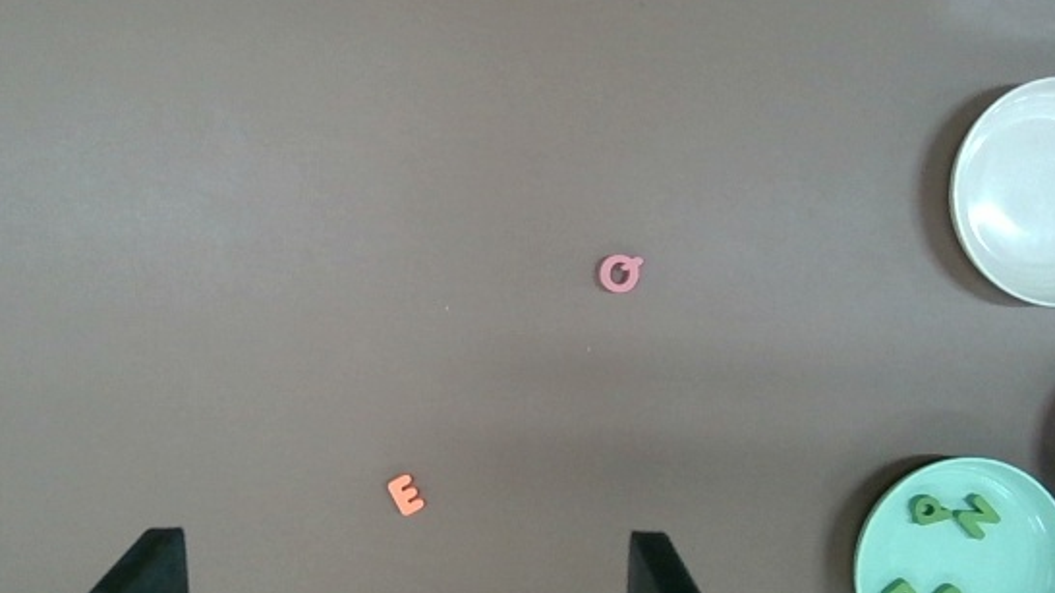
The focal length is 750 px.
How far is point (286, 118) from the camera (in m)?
0.62
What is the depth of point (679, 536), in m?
0.65
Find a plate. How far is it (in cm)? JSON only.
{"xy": [1009, 180], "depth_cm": 66.0}
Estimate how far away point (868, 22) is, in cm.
65.5
